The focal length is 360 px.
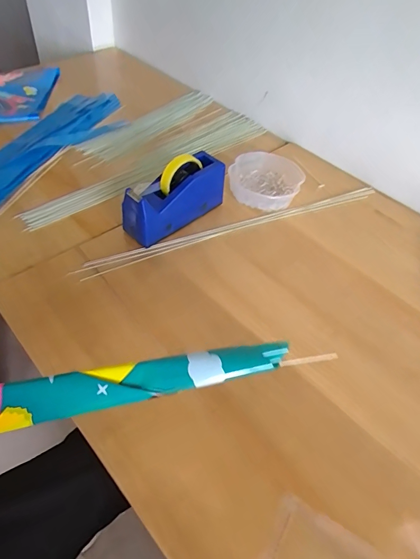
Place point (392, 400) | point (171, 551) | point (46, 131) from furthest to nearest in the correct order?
point (46, 131) > point (392, 400) > point (171, 551)

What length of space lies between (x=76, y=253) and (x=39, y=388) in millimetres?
306

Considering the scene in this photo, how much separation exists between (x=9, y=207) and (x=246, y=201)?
1.557 ft

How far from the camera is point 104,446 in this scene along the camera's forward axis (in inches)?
17.26

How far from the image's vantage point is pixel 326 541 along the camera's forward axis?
390mm

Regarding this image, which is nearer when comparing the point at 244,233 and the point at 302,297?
the point at 302,297

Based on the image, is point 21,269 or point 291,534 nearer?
point 291,534

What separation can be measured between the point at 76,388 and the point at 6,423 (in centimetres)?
8.1

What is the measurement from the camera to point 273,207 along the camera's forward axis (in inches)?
29.44

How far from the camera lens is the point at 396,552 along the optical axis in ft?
1.276

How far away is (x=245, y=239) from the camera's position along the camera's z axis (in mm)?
666

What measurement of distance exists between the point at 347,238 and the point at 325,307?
191mm

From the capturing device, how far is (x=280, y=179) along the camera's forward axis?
803 millimetres

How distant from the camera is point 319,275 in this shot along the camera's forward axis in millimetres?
645

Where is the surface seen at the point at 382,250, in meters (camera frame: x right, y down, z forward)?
(0.338, -0.056, 0.708)

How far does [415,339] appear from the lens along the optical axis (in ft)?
1.865

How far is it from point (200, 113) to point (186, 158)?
474 mm

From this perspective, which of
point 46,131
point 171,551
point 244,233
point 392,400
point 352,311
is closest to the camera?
point 171,551

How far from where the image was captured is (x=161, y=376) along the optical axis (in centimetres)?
41.1

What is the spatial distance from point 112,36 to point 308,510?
4.998ft

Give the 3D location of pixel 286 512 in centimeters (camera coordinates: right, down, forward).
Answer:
(8.7, 26.2, 40.7)

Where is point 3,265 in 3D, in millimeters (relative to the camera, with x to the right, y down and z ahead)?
(-351, -24, 615)

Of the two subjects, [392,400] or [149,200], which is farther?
[149,200]
